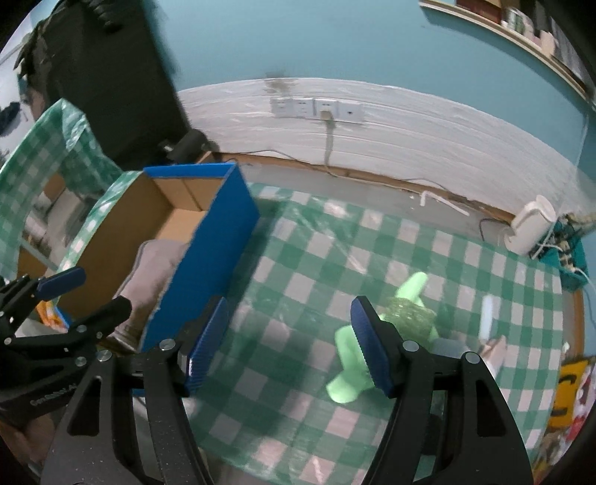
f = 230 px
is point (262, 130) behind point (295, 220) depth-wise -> Yep
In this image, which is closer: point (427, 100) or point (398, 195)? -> Measured from the camera, the closer of point (427, 100) and point (398, 195) is point (427, 100).
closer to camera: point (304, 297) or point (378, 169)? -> Depth-wise, of point (304, 297) and point (378, 169), the nearer is point (304, 297).
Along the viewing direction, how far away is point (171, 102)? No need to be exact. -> The range from the camera to point (171, 102) is 82 cm.
